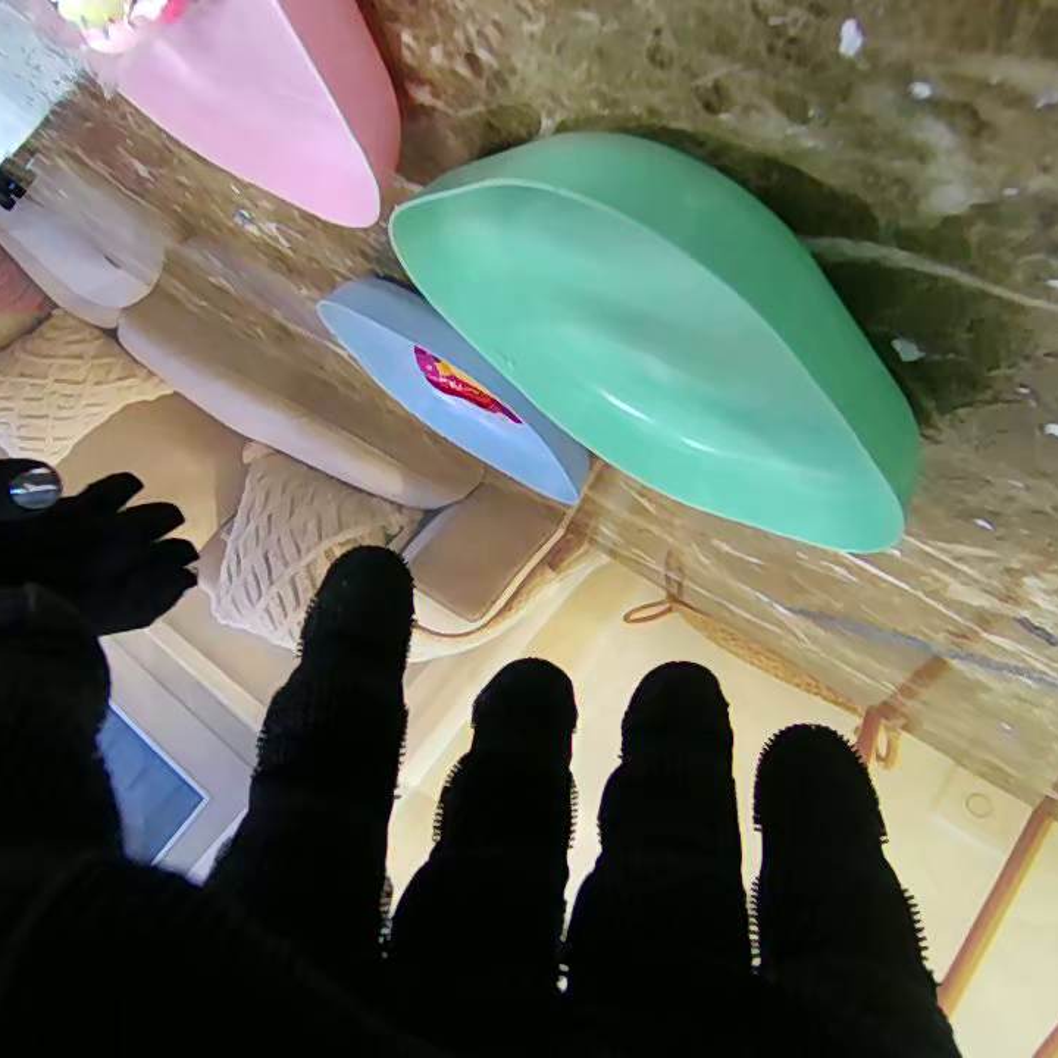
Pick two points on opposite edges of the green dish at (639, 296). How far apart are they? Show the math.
True span ~ 12.3 cm
Opposite edges: (493, 156), (895, 539)
Span in the image = sqrt((895 - 493)**2 + (539 - 156)**2) = 555 px
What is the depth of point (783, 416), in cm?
20.5
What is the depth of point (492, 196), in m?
0.185
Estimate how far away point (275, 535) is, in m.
0.742
